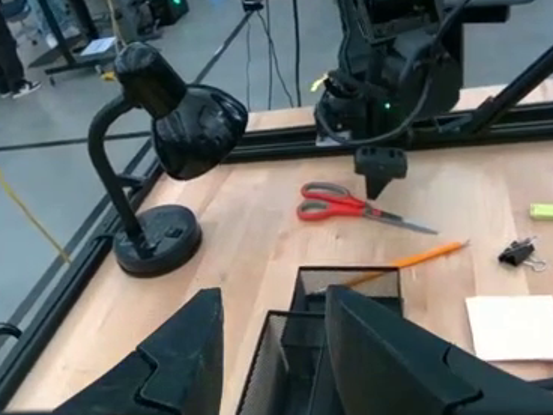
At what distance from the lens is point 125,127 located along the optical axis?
329.3cm

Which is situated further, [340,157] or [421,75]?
[340,157]

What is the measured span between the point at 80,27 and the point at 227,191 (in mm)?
4578

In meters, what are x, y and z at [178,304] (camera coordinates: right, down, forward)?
(-0.122, 0.119, 0.588)

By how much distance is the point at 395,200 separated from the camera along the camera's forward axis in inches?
26.03

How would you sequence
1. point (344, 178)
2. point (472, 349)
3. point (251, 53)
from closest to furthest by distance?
1. point (472, 349)
2. point (344, 178)
3. point (251, 53)

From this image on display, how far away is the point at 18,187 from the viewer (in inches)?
115.04

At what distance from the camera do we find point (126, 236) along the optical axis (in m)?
0.67

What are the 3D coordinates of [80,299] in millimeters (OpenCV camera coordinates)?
(-264, 124, 628)

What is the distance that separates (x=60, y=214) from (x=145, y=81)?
2264mm

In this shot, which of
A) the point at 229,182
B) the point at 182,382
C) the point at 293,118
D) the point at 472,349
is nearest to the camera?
the point at 182,382

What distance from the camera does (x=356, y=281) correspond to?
1.717ft

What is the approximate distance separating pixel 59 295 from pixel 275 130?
1.467 feet

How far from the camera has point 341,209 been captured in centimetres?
66.3

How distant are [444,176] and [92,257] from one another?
50.1 centimetres

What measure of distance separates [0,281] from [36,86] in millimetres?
3015

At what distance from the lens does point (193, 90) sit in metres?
0.56

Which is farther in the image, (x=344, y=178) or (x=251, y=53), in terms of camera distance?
(x=251, y=53)

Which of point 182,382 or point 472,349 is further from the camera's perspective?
point 472,349

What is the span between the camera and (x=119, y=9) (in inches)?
181.12

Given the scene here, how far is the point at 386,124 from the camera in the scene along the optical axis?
579 millimetres

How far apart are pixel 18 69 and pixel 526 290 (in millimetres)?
4796

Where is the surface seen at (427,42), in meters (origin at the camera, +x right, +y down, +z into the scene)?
(0.139, -0.153, 0.472)
